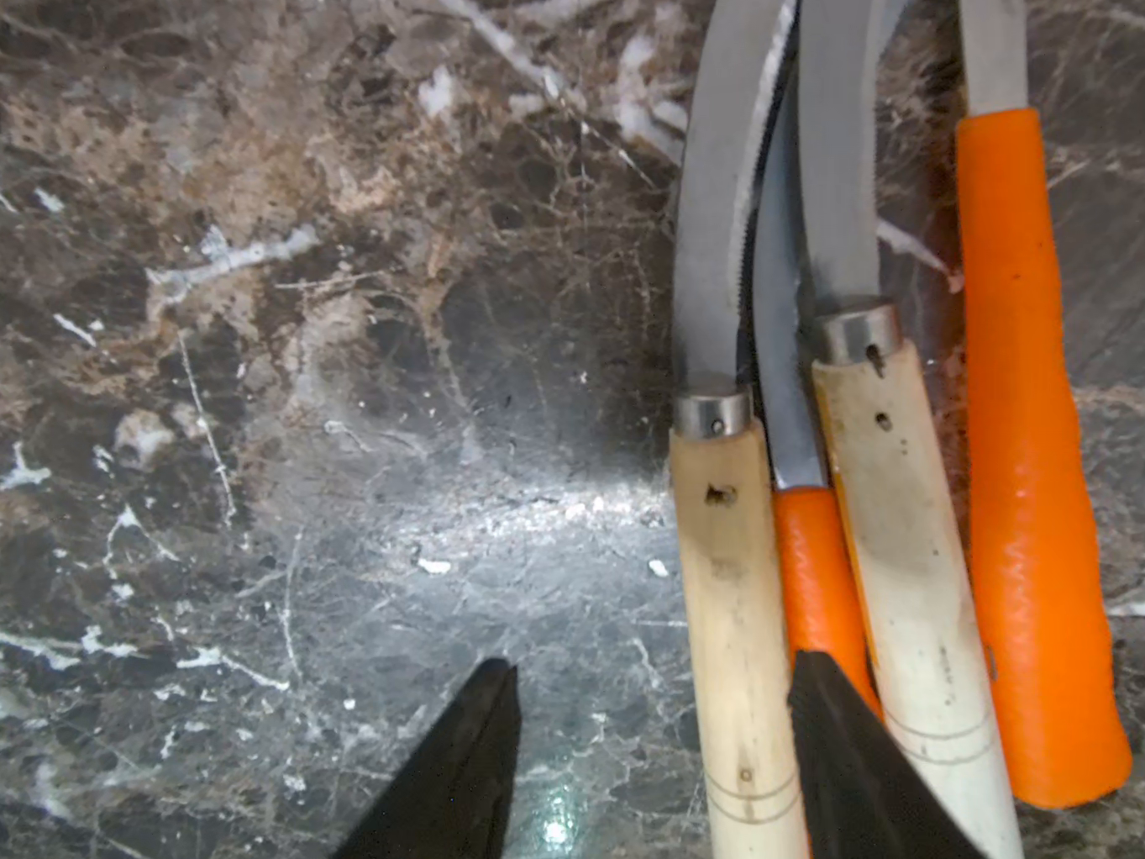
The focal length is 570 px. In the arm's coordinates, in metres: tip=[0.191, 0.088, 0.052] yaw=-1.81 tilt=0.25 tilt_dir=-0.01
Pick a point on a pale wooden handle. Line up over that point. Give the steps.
Pale wooden handle: pixel (717, 469)
Going straight down, the gripper lands at: (670, 539)
Offset right in the picture ≈ 0.010 m
Offset up in the picture ≈ 0.025 m
Picture right, in the arm's axes = (cos(yaw), sin(yaw)) = (cos(-1.81), sin(-1.81)) = (-0.237, -0.972)
Picture up, in the arm's axes = (-sin(yaw), cos(yaw)) = (0.972, -0.237)
Move = offset right × picture right + offset up × picture up = 0.010 × (-0.237, -0.972) + 0.025 × (0.972, -0.237) = (0.022, -0.016) m
New position = tip + move = (0.191, 0.088) + (0.022, -0.016) = (0.213, 0.072) m
Distance to move = √(0.022² + (-0.016)²) = 0.027 m
Lined up before the move (within 0.02 m)? 0.027 ≥ 0.02, so no
